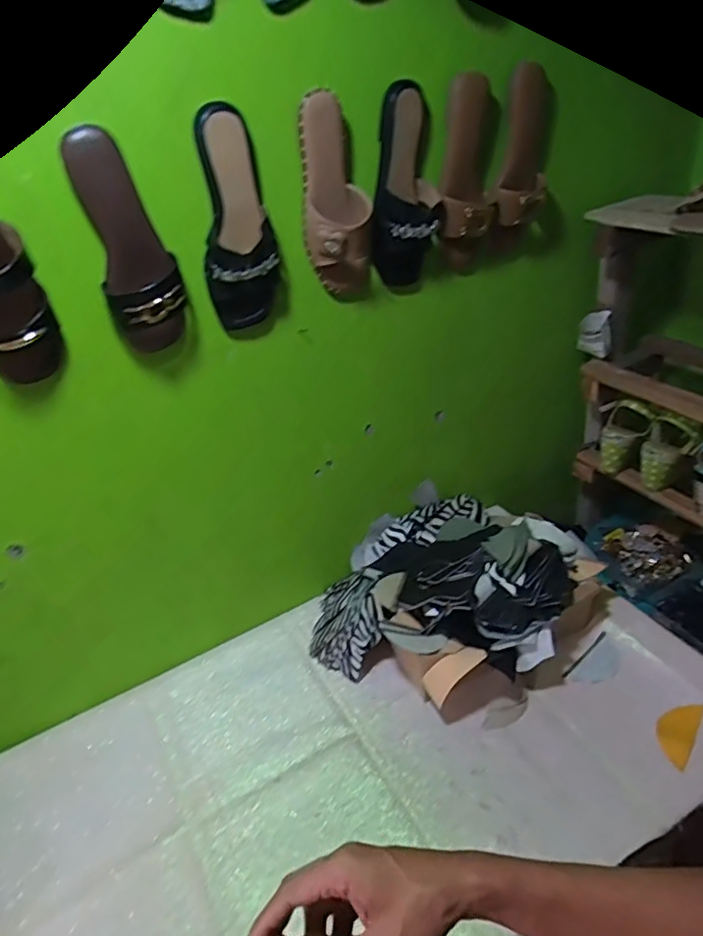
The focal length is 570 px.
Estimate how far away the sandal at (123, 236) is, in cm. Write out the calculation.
Endpoints: (89, 125), (165, 350)
Actual span: about 27.3 cm
Apparent span = sqrt((165 - 89)^2 + (350 - 125)^2) = 237 px
Distance = focal length * actual span / apparent span = 570 * 27.3 / 237 = 65.7 cm
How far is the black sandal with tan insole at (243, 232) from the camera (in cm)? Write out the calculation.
Endpoints: (228, 103), (246, 333)
Actual span: about 28.2 cm
Apparent span = sqrt((246 - 228)^2 + (333 - 103)^2) = 231 px
Distance = focal length * actual span / apparent span = 570 * 28.2 / 231 = 69.6 cm
